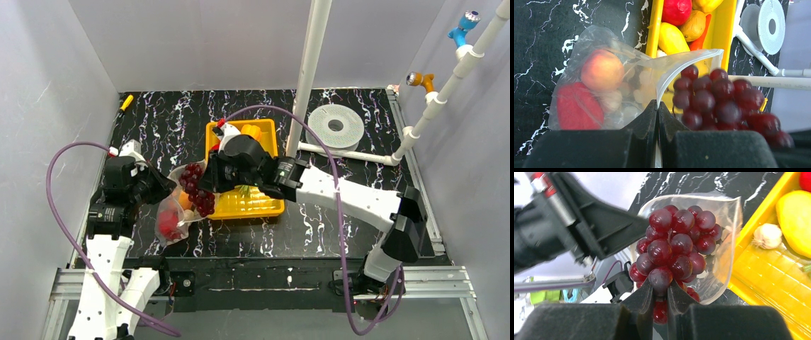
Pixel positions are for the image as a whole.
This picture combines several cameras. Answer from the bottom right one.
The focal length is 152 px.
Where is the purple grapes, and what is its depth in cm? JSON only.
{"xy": [675, 247], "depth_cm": 12.7}
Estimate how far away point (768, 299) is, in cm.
29.5
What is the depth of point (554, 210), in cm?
14.0
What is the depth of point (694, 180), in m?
0.41
